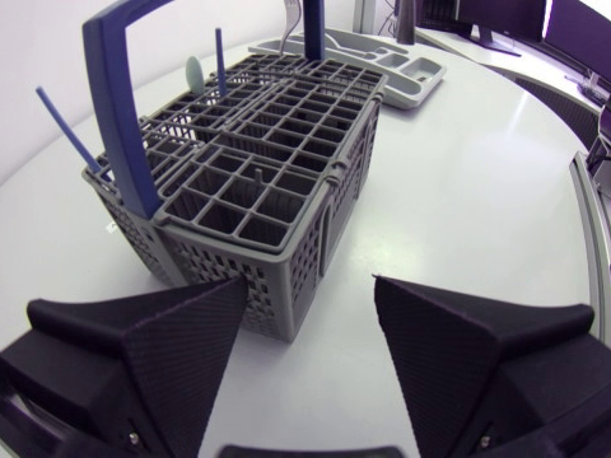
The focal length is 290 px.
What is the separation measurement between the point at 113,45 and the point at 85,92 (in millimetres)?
575

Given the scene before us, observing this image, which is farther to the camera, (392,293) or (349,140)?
(349,140)

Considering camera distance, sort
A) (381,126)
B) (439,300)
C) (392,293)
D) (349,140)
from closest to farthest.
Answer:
(439,300) < (392,293) < (349,140) < (381,126)

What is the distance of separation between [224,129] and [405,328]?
0.489 ft

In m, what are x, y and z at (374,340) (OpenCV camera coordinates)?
(0.051, 0.084, 0.200)

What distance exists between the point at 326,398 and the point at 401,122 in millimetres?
382

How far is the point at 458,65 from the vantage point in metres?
0.66

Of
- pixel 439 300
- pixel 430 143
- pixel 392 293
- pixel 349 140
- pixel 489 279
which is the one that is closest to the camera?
pixel 439 300

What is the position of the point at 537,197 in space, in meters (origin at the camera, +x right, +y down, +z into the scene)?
(0.320, -0.036, 0.301)

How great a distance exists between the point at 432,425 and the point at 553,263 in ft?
0.98

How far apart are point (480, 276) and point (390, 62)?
499 millimetres

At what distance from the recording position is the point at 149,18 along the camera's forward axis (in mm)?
453

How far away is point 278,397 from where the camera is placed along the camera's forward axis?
0.570 ft

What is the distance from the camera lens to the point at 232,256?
0.397 ft

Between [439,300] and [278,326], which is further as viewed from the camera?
[278,326]

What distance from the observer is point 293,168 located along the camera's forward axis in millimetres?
145

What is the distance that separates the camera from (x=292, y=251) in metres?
0.12

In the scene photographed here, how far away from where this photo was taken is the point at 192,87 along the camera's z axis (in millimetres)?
202

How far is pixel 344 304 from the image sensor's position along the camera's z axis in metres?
0.22

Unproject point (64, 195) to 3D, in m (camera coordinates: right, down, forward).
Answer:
(-0.340, -0.039, 0.299)

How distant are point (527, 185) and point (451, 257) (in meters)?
0.21

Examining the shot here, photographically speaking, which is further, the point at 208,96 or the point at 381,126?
the point at 381,126

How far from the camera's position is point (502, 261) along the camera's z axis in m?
0.24
